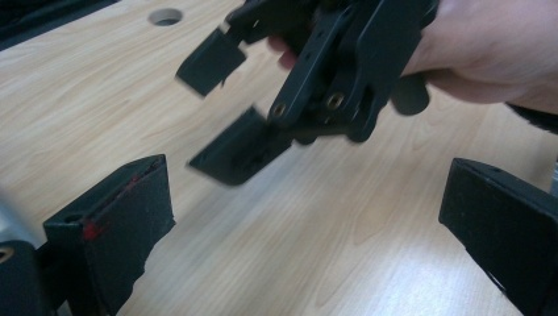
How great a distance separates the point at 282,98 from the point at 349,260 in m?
0.173

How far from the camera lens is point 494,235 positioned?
0.071 meters

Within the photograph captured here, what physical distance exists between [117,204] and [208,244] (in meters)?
0.183

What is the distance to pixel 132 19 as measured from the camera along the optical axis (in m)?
0.415

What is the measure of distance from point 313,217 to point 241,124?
161 millimetres

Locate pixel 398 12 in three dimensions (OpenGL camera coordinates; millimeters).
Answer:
(43, 52, -101)

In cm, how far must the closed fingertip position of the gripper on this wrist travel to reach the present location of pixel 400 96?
10.6

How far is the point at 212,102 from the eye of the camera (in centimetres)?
32.6

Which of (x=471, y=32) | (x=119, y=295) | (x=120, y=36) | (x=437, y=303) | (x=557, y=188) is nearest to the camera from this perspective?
(x=119, y=295)

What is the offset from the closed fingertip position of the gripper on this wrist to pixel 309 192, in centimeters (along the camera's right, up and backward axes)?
(1.9, -2.5, -15.2)

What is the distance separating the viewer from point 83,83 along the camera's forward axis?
1.096 feet

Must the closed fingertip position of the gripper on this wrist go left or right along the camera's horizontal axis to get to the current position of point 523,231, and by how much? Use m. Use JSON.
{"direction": "right", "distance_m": 0.046}

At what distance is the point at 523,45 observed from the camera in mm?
132

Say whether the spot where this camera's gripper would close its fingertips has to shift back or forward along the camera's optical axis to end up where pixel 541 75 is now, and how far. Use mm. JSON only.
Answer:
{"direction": "forward", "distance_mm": 30}

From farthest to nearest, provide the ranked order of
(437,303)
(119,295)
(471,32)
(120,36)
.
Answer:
(120,36) > (437,303) > (471,32) > (119,295)

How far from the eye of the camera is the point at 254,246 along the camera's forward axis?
0.770 feet

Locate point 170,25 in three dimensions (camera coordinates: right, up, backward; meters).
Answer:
(-0.157, 0.191, -0.409)

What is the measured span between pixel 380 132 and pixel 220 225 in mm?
195

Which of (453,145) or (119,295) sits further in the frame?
(453,145)

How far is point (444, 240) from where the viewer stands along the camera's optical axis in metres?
0.245

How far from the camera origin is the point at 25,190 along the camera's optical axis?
0.253 metres

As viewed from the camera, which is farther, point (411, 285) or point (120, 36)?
point (120, 36)

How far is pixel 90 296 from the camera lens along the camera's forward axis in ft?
0.192

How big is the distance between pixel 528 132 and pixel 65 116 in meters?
0.515

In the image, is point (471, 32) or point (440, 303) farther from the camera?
point (440, 303)

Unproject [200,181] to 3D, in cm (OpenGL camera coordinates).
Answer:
(-7.3, -2.1, -26.7)

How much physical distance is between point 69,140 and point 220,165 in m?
0.255
